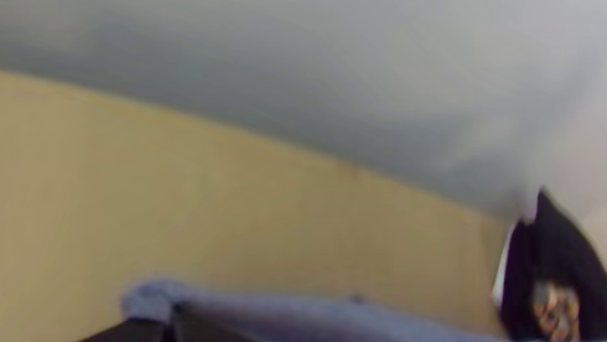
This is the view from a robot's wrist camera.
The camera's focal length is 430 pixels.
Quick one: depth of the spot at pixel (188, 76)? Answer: From the viewpoint of this photo, the spot at pixel (188, 76) is 62 cm away.
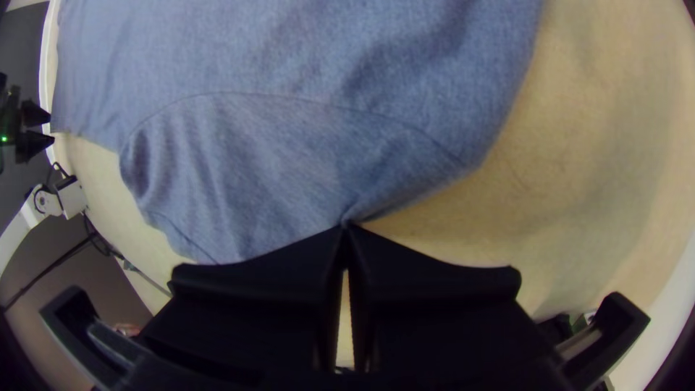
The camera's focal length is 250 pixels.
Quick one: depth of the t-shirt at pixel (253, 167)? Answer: From the viewpoint of this photo, the t-shirt at pixel (253, 167) is 11 cm away.
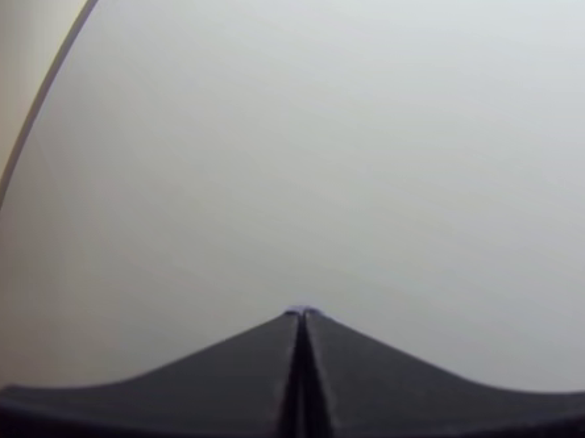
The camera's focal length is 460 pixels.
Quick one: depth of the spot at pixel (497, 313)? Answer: From the viewpoint of this photo, the spot at pixel (497, 313) is 61 cm away.
